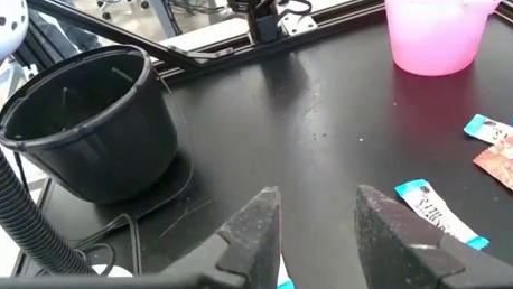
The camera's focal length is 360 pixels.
Q1. Which direction, right or left, would you tug the pink cup to get it nearer the middle of the image?
(A) left
(B) right
A1. (A)

Q2. With the gripper at the image centre, which of its sides is more likely to bump the pink cup, left or right?
(A) left
(B) right
A2. (B)

